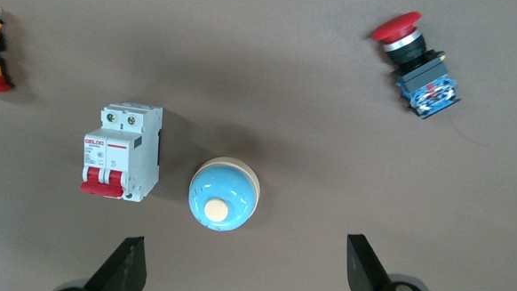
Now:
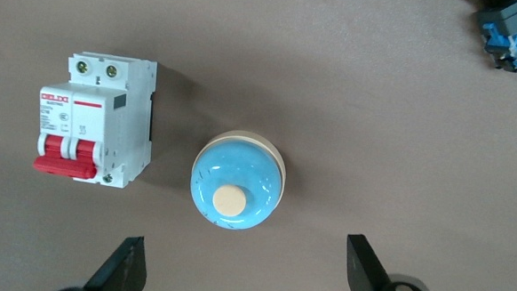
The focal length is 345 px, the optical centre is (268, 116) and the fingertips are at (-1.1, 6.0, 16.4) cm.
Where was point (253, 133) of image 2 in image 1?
[235, 159]
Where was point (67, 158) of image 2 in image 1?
[102, 183]
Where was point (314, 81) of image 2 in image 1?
[279, 122]
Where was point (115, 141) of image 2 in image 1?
[134, 170]
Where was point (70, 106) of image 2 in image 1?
[105, 147]
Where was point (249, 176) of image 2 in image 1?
[230, 192]
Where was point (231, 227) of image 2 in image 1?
[218, 229]
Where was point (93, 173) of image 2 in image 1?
[121, 193]
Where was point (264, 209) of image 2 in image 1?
[242, 215]
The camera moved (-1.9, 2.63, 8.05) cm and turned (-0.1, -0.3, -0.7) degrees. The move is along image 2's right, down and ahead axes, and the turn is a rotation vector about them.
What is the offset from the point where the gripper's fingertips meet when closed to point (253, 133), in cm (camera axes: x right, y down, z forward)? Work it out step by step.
Same point in image 1: (235, 159)
Lens distortion: small
Corrected for the turn = (235, 159) rotated by (0.1, 0.3, 0.7) degrees = (236, 158)
Parallax in y = 158 - 133 = 25 px
Pixels from centre = 158 - 116 = 42 px
Depth = (focal length * move down - pixels from centre * move ahead) / parallax = (345 * 2.63 - 42 * 8.05) / 25 = (907.35 - 338.1) / 25 = 569.25 / 25 = 22.8 cm
Right of the camera = (x - centre x) * depth / focal length = (253 - 268) * 22.8 / 345 = -1.0 cm
Down from the camera = (y - centre y) * depth / focal length = (133 - 116) * 22.8 / 345 = 1.1 cm
Offset = (right, down, depth) - fingertips = (-1.0, 1.1, 22.8) - (-1.1, 6.0, 16.4) = (0.1, -4.9, 6.4) cm
Would closing now pinch that exact spot? no
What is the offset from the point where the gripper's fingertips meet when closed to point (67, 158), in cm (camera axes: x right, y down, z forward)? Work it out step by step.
Same point in image 1: (102, 183)
Lens distortion: small
Corrected for the turn = (102, 183) rotated by (0.1, 0.3, 0.7) degrees = (103, 180)
Parallax in x = 103 - 67 = 36 px
Pixels from centre = 103 - 268 = -165 px
Depth = (focal length * move right - pixels from centre * move ahead) / parallax = (345 * (-1.9) - (-165) * 8.05) / 36 = (-655.5 - (-1328.25)) / 36 = 672.75 / 36 = 18.7 cm
Right of the camera = (x - centre x) * depth / focal length = (67 - 268) * 18.7 / 345 = -10.9 cm
Down from the camera = (y - centre y) * depth / focal length = (158 - 116) * 18.7 / 345 = 2.3 cm
Offset = (right, down, depth) - fingertips = (-10.9, 2.3, 18.7) - (-1.1, 6.0, 16.4) = (-9.8, -3.7, 2.3) cm
Would closing now pinch that exact spot? no
